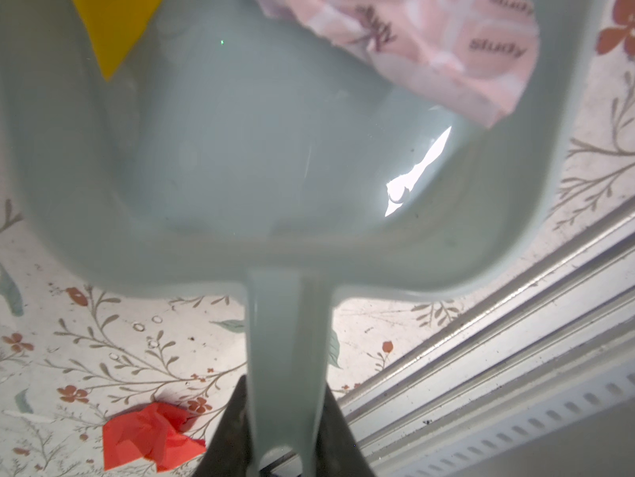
- the spot at pixel x=189, y=169 camera distance: 0.080 m
- relative depth the spot at pixel x=405, y=425 wrt the spot at pixel x=534, y=324: 0.042 m
- the spot at pixel x=297, y=150 z distance from camera: 0.083 m
- the spot at pixel x=181, y=47 observed depth: 0.069 m
